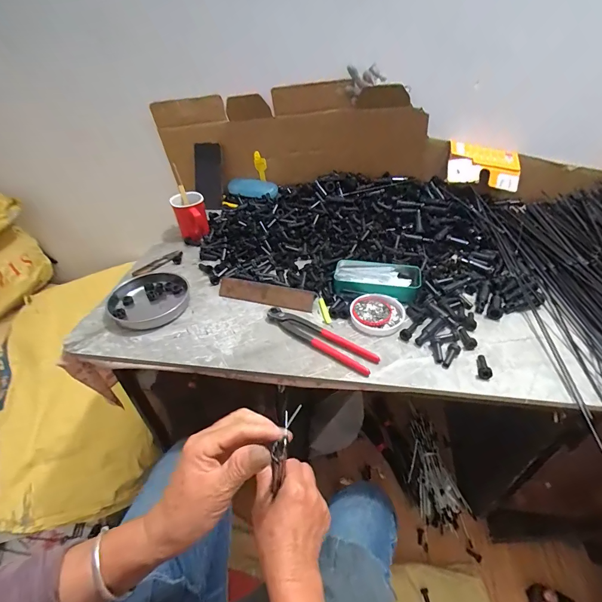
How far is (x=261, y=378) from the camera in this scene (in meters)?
0.523

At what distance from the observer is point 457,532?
1013mm

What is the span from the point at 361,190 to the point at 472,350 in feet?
1.651

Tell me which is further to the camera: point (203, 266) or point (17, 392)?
point (17, 392)

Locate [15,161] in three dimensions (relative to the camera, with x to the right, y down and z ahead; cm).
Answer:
(-90.8, -44.3, 108.2)

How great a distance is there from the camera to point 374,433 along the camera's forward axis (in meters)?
1.357

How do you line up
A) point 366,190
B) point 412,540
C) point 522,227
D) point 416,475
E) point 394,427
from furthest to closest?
point 394,427 > point 416,475 > point 412,540 > point 366,190 > point 522,227

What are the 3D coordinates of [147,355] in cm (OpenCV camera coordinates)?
(-25.1, 8.9, 55.5)

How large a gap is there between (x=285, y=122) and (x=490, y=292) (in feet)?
2.174

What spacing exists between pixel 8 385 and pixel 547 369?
1396 mm

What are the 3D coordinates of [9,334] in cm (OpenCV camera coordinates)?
(-95.8, 10.9, 111.8)

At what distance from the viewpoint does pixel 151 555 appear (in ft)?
0.909

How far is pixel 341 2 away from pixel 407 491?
1239mm

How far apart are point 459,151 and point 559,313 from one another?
468 millimetres

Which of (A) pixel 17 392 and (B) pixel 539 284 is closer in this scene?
(B) pixel 539 284

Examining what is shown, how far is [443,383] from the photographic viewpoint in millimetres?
488

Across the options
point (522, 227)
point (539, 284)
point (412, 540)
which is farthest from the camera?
point (412, 540)

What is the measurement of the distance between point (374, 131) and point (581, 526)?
1.115 m

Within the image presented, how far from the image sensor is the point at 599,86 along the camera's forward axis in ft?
2.610

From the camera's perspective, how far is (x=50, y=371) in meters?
1.062

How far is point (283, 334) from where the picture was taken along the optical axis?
0.576 metres

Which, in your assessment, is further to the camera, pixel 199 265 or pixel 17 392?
pixel 17 392

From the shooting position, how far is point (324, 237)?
30.51 inches
